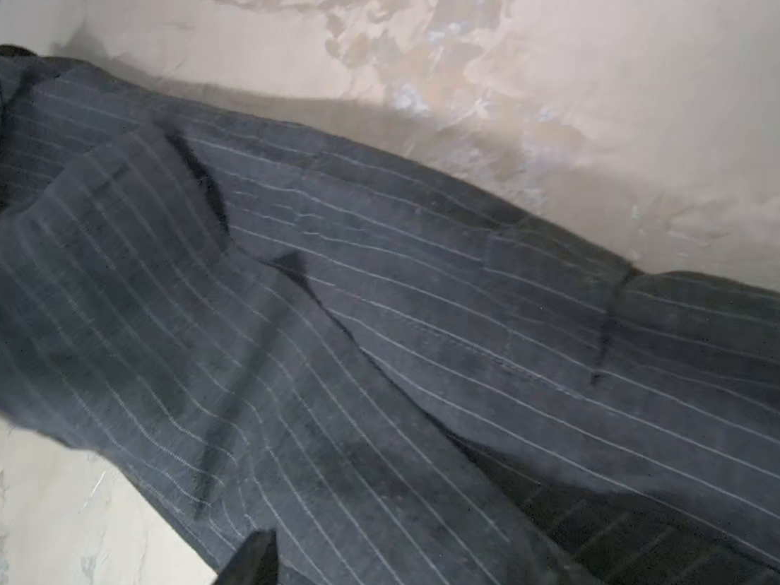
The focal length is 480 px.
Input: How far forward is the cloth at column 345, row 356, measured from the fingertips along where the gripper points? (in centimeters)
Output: 12.5 centimeters
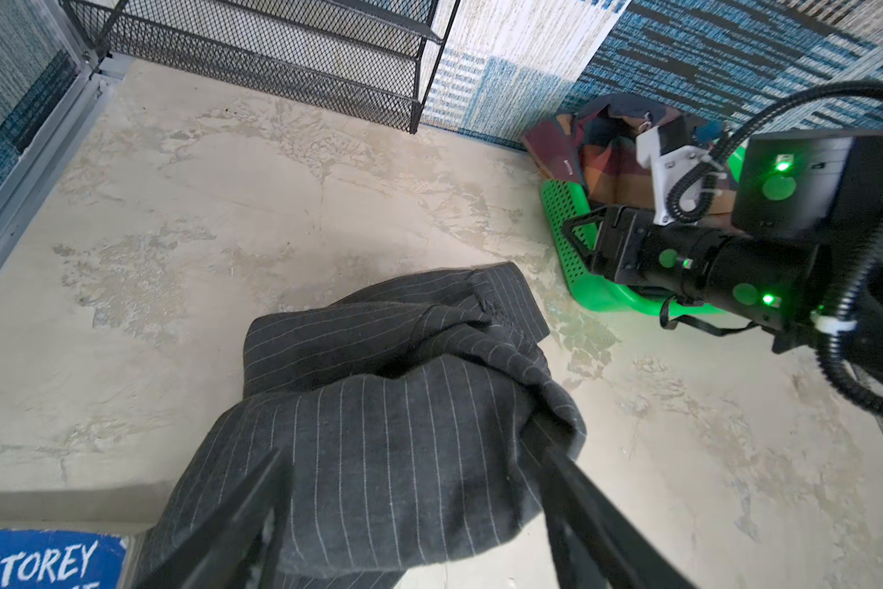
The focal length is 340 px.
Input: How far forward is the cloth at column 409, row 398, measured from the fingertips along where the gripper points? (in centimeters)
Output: 8.1 centimeters
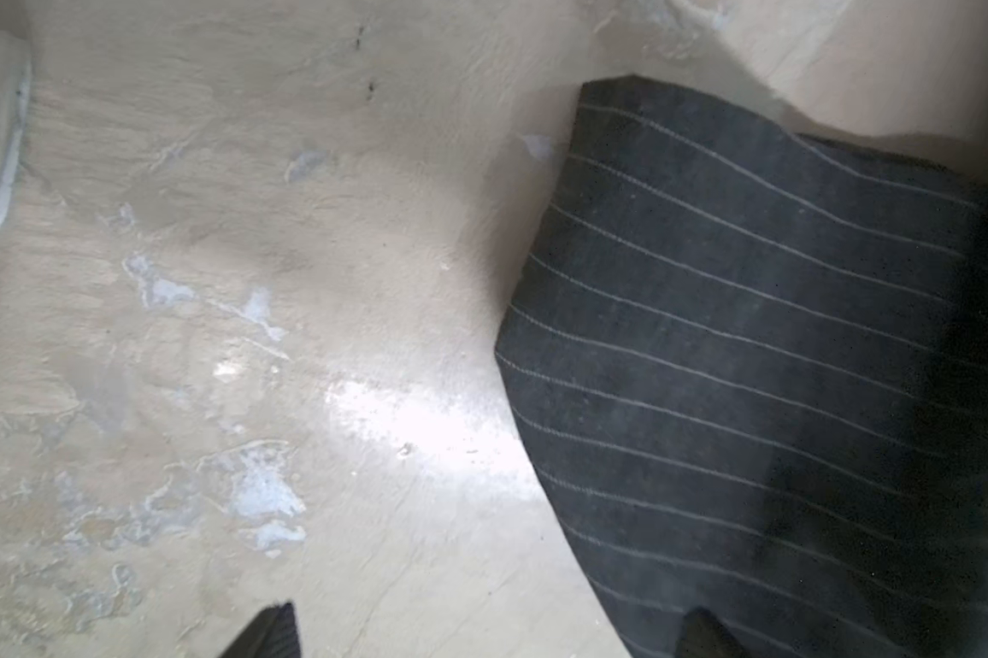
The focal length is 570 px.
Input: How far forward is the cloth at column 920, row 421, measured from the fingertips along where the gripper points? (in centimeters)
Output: 6.6 centimeters
